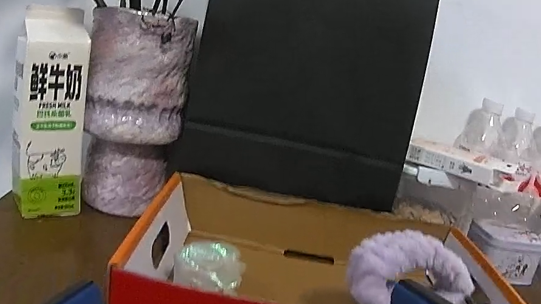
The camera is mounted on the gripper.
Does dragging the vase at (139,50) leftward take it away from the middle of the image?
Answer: yes
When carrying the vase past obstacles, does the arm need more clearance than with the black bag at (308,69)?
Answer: no
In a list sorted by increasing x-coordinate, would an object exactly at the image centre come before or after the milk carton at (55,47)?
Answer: after
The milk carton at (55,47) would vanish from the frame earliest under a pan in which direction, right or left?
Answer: right
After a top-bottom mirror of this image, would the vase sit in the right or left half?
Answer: left
